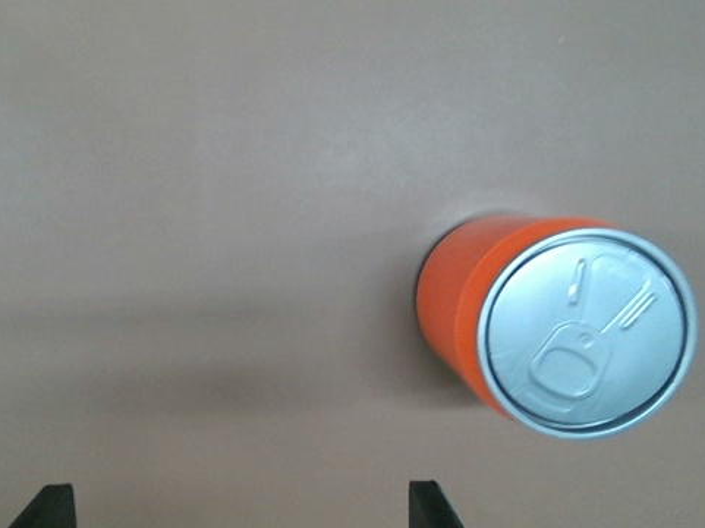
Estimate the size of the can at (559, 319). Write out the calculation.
Actual size ≈ 25.4 cm
Opposite edges: (429, 254), (682, 381)
Size in the image = sqrt((682 - 429)^2 + (381 - 254)^2) = 283 px
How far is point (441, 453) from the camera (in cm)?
67.1
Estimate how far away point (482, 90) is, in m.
0.61
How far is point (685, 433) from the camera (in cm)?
65.1
